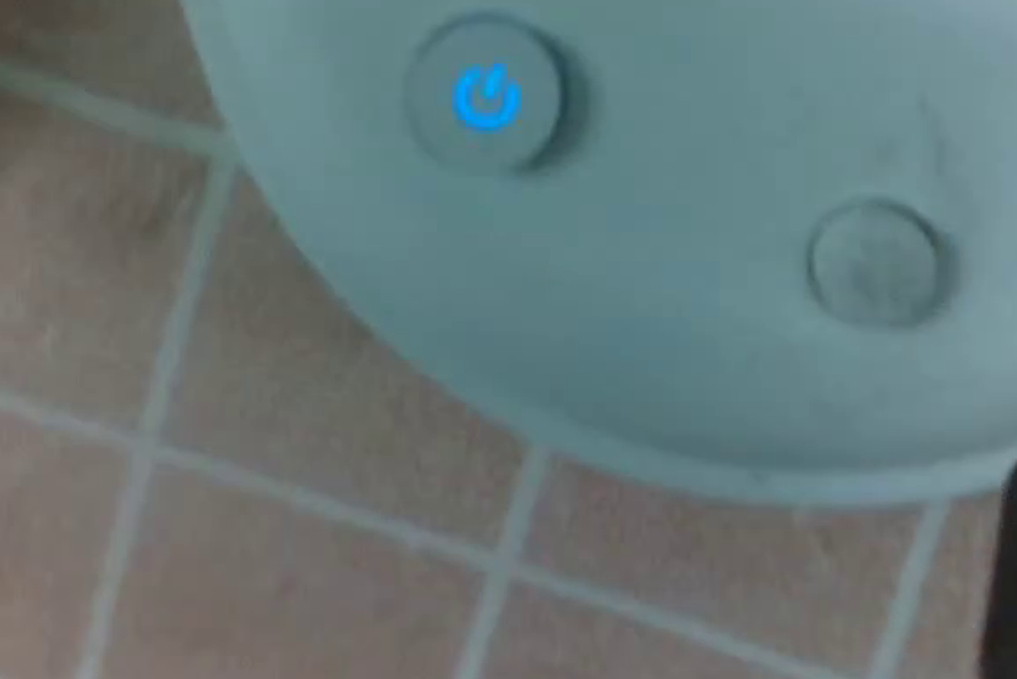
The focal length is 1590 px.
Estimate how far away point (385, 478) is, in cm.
20.3
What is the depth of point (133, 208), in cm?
19.8
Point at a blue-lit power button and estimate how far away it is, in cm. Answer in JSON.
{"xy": [485, 101], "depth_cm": 16.3}
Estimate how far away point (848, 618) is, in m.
0.203
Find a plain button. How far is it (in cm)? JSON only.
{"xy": [880, 261], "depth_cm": 16.3}
